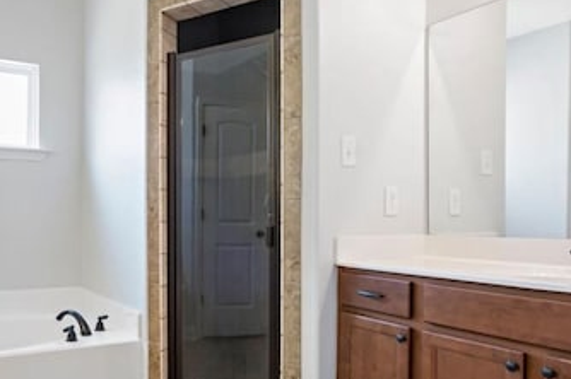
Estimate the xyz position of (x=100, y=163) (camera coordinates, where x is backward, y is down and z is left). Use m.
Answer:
(-3.13, -0.17, 1.16)

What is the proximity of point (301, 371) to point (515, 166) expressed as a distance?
1172 millimetres

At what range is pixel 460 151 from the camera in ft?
8.04

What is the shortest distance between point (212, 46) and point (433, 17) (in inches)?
39.2

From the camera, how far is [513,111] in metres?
2.30

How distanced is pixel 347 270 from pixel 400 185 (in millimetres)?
484

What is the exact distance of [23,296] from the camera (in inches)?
123

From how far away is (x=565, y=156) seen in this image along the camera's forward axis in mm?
2162

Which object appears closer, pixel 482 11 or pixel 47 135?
pixel 482 11

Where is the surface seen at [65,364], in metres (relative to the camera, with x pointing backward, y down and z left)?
(-2.24, 0.81, 1.02)

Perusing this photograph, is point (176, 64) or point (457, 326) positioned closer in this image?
point (457, 326)

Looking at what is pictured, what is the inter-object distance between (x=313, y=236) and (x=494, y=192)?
2.53 ft

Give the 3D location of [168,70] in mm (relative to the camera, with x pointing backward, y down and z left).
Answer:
(-2540, -575, 577)

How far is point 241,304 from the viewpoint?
8.11 feet

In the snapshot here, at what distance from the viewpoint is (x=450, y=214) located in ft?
7.97

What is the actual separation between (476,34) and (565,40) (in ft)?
1.12

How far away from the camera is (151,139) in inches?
99.1

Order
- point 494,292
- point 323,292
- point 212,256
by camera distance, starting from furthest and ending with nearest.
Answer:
point 212,256 > point 323,292 > point 494,292

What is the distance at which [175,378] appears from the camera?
244cm

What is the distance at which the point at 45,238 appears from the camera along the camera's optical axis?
10.6 feet

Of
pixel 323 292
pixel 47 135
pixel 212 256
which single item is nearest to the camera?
pixel 323 292

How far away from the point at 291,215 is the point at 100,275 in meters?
1.54
